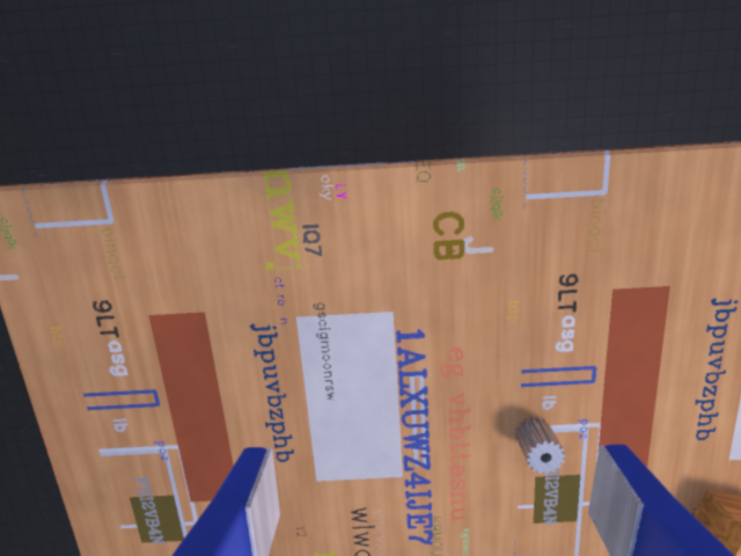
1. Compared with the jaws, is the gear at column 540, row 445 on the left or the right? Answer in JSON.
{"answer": "right"}
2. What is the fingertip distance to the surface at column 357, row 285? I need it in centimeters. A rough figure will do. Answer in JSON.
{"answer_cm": 13}
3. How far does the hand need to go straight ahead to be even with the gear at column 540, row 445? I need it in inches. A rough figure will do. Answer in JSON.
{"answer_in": 4}
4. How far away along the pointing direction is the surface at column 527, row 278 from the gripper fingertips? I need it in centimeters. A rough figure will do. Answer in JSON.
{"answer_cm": 13}
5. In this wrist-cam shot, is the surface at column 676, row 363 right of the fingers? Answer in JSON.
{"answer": true}
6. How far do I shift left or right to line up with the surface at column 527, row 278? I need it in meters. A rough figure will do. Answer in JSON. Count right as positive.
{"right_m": 0.06}
